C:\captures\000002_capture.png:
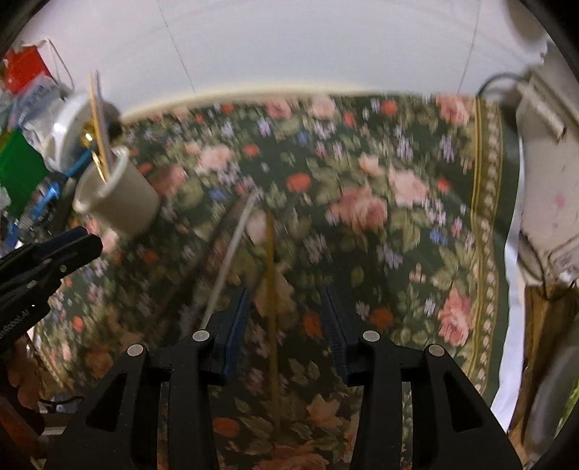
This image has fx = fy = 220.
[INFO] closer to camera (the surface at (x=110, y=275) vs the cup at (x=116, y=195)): The cup at (x=116, y=195).
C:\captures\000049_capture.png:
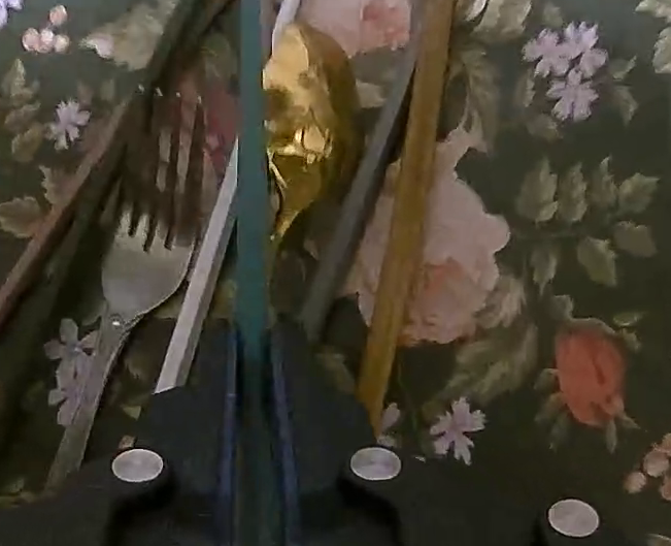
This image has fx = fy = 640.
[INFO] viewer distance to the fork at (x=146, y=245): 6.4 inches.
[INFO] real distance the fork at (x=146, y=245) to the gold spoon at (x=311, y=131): 2.1 inches.
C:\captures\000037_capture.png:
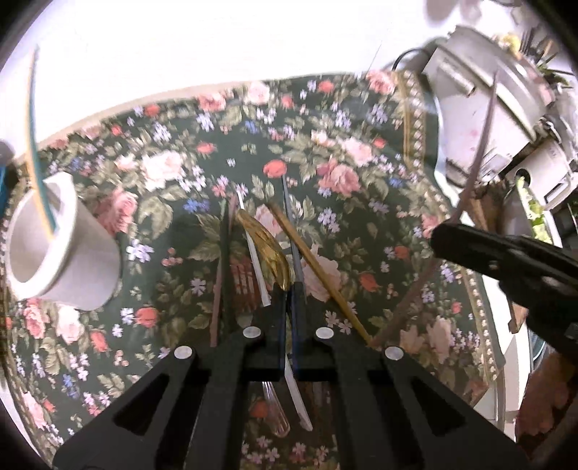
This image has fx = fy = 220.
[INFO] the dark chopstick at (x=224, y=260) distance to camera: 7.5 inches.
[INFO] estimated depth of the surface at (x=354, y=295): 7.7 inches.
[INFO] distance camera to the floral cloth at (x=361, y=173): 11.0 inches.
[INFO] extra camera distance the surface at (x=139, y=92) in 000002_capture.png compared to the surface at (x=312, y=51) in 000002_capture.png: 3.5 inches.
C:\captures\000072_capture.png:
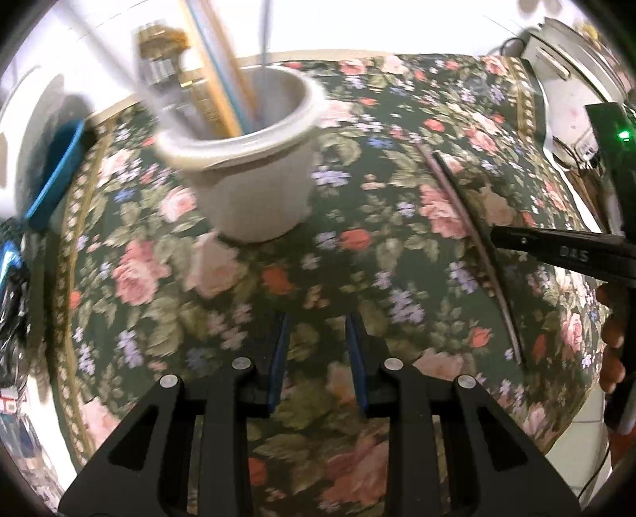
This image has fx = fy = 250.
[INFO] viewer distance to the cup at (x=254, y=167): 4.0 inches.
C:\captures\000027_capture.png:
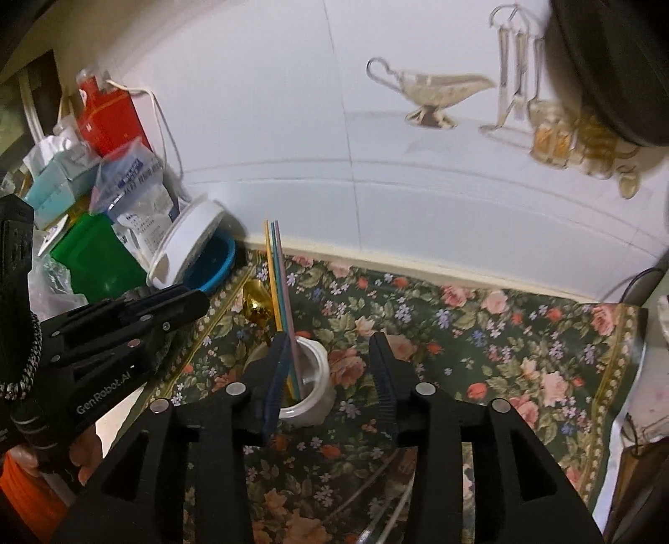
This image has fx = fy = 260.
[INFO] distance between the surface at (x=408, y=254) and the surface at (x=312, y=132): 8.9 inches.
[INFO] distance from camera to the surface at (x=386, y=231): 14.5 inches.
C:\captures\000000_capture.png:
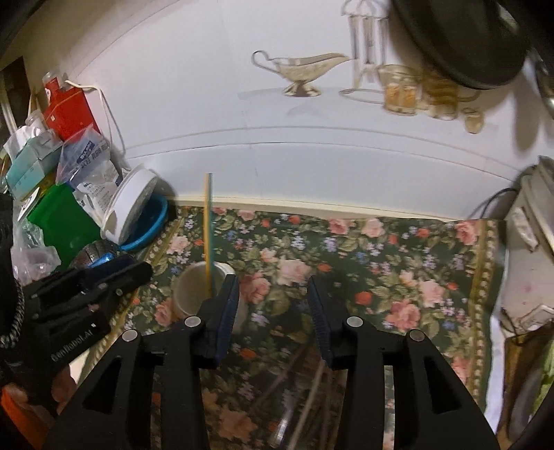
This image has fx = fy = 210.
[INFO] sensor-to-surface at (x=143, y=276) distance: 5.6 inches.
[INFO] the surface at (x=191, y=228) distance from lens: 19.0 inches.
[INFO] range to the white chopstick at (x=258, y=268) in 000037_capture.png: 7.7 inches.
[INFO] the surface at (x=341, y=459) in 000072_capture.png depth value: 4.6 inches.
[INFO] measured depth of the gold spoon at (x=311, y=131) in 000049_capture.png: 5.9 inches.
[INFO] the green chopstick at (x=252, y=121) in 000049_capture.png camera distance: 5.4 inches.
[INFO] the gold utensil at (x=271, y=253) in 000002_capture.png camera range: 8.7 inches.
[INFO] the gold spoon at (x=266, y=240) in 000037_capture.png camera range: 5.3 inches.
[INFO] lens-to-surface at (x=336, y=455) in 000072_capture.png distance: 4.6 inches.
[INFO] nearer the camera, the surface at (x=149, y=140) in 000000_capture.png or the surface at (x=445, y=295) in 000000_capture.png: The surface at (x=445, y=295) in 000000_capture.png.
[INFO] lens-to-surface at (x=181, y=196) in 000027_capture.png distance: 19.3 inches.
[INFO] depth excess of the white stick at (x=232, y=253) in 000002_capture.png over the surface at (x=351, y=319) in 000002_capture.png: 5.7 inches.
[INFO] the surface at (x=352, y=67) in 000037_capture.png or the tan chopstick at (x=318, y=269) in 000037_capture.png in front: The tan chopstick at (x=318, y=269) in 000037_capture.png.
